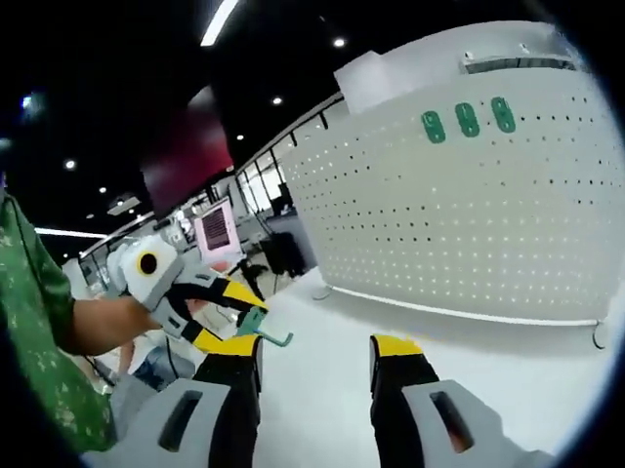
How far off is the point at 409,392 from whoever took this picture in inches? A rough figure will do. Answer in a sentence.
The point at 409,392 is at a depth of 2 in.

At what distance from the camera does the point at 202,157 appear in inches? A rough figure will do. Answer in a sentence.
The point at 202,157 sits 23 in from the camera.

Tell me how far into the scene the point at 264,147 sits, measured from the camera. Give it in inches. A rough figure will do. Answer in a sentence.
The estimated depth of the point at 264,147 from the camera is 202 in.

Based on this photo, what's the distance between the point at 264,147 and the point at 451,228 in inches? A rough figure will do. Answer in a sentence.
Taking depth into account, the point at 264,147 and the point at 451,228 are 226 in apart.

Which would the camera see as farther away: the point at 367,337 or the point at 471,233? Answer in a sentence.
Of the point at 367,337 and the point at 471,233, the more remote from the camera is the point at 367,337.

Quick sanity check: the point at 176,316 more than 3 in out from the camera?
Yes.

